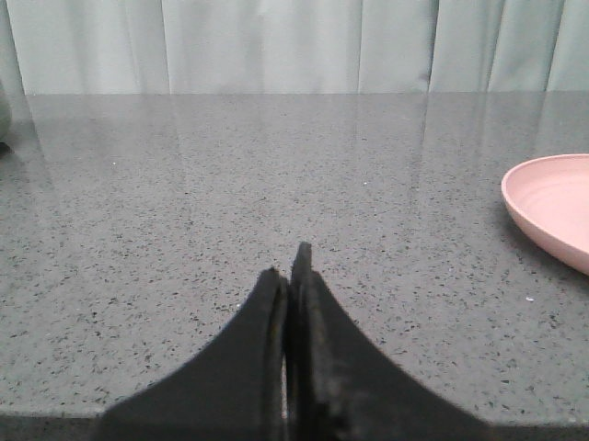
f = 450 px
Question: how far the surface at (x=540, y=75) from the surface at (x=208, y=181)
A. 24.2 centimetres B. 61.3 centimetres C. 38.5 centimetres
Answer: B

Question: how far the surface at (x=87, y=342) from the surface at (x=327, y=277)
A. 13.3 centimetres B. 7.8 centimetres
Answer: A

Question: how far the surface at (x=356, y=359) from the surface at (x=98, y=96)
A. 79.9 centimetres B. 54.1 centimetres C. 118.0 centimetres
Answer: A

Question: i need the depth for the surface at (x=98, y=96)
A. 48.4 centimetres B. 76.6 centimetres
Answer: B

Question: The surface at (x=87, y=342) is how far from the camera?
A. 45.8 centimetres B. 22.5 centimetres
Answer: B

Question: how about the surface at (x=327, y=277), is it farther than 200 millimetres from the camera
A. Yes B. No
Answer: A

